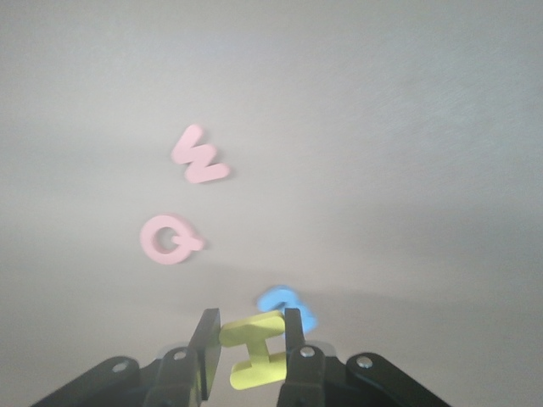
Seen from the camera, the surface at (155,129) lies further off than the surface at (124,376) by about 3.9 inches.
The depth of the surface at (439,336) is 9.0 inches.
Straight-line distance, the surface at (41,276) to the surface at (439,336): 11.0 inches.
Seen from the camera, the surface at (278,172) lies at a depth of 8.1 inches.
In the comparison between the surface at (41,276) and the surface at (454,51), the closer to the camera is the surface at (454,51).
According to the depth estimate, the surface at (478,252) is 8.5 inches from the camera.
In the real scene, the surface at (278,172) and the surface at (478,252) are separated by 5.7 inches, point to point.
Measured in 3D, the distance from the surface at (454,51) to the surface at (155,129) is 7.3 inches.
